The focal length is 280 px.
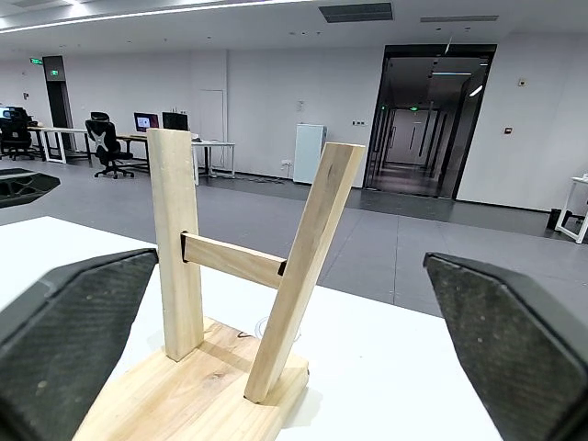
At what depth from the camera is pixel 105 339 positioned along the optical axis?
0.068m

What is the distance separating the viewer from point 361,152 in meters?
0.181

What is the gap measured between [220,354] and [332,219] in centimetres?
19.3

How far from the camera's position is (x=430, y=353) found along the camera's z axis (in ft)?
1.125

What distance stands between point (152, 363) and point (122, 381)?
0.089 ft

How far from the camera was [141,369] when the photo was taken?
0.262m

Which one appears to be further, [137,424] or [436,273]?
[137,424]

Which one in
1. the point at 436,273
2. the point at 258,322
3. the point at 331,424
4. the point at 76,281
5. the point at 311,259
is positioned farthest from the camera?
the point at 258,322

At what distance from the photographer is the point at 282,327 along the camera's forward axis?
214mm

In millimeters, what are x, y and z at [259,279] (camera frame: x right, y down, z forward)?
(-27, 34, 228)

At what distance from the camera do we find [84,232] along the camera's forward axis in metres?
0.620

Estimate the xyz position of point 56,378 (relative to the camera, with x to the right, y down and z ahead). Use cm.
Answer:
(-4.6, 2.8, 5.4)

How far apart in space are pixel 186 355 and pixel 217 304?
12.3cm

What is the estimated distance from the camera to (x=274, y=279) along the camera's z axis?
222 millimetres

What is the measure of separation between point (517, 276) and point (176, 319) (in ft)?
0.883

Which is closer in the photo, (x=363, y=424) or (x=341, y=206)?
(x=341, y=206)

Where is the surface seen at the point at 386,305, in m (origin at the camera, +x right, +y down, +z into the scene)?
(0.146, 0.105, 0.434)

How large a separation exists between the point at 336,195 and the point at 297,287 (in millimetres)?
72

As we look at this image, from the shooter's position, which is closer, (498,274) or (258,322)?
(498,274)

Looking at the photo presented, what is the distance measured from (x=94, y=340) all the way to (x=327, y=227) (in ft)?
0.475

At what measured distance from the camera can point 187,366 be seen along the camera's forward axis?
0.269 meters

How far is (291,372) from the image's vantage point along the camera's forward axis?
0.876ft

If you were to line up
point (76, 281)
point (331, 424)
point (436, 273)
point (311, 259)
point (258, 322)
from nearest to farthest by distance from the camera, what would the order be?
point (76, 281) → point (436, 273) → point (311, 259) → point (331, 424) → point (258, 322)
